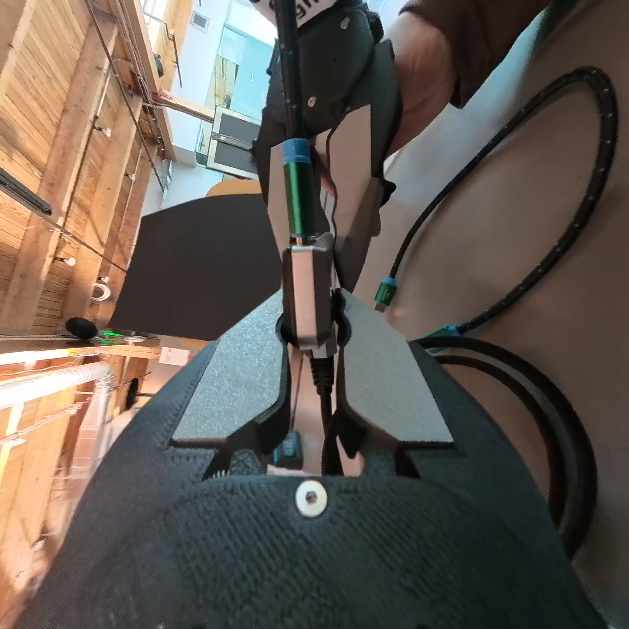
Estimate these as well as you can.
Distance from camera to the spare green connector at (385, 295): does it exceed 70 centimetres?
no
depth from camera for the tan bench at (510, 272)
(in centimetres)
about 19.0 centimetres
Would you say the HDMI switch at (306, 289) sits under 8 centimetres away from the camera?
no
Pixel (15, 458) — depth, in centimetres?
about 383.3 centimetres
